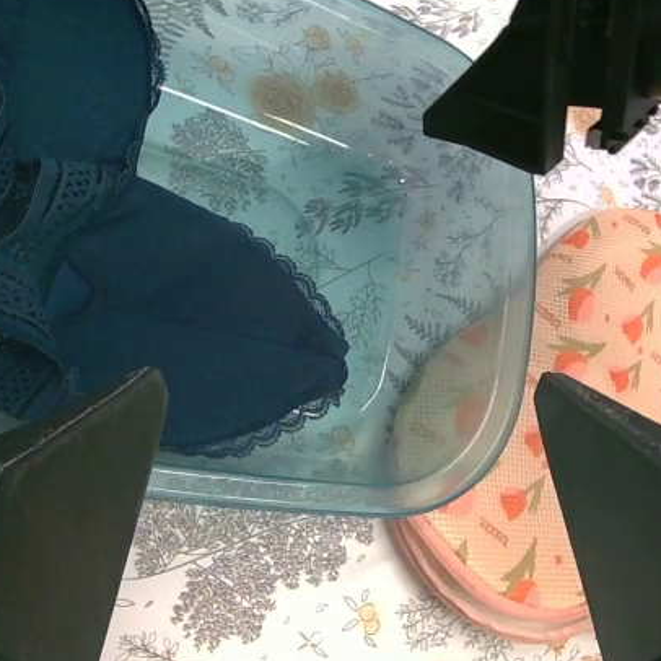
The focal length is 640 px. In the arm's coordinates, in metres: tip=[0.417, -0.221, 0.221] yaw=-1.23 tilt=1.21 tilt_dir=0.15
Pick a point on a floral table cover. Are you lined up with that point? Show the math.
Floral table cover: at (235, 601)
Going straight down, the gripper lands at: (192, 435)
Offset right in the image: about 0.038 m
Offset up in the image: about -0.075 m
Image right, in the arm's axes = (cos(yaw), sin(yaw)) = (cos(-1.23), sin(-1.23)) = (0.334, -0.942)
Image up, in the arm's axes = (-sin(yaw), cos(yaw)) = (0.942, 0.334)
Move = offset right * image right + offset up * image up = 0.038 * (0.334, -0.942) + (-0.075) * (0.942, 0.334) = (-0.058, -0.061) m
Target = tip + move = (0.417, -0.221) + (-0.058, -0.061) = (0.359, -0.282) m
Length of the move = sqrt((-0.058)^2 + (-0.061)^2) = 0.084 m
Lined up (within 0.02 m)? 0.084 >= 0.02, so no
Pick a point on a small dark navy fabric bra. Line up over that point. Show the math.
Small dark navy fabric bra: at (4, 64)
Going straight down, the gripper lands at: (192, 435)
Offset right in the image: about -0.098 m
Offset up in the image: about 0.159 m
Image right, in the arm's axes = (cos(yaw), sin(yaw)) = (cos(-1.23), sin(-1.23)) = (0.334, -0.942)
Image up, in the arm's axes = (-sin(yaw), cos(yaw)) = (0.942, 0.334)
Move = offset right * image right + offset up * image up = -0.098 * (0.334, -0.942) + 0.159 * (0.942, 0.334) = (0.117, 0.145) m
Target = tip + move = (0.417, -0.221) + (0.117, 0.145) = (0.534, -0.076) m
Length of the move = sqrt(0.117^2 + 0.145^2) = 0.186 m
Lined up before the move (within 0.02 m)? 0.186 >= 0.02, so no
